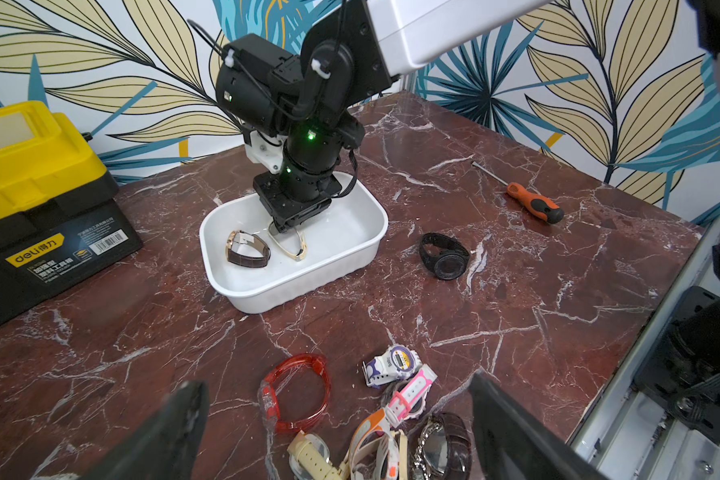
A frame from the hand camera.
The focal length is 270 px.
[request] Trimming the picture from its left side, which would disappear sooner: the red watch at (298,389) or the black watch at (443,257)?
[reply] the red watch
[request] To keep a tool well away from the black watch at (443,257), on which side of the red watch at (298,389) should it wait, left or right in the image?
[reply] left
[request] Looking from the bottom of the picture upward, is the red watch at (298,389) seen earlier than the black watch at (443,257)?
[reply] yes
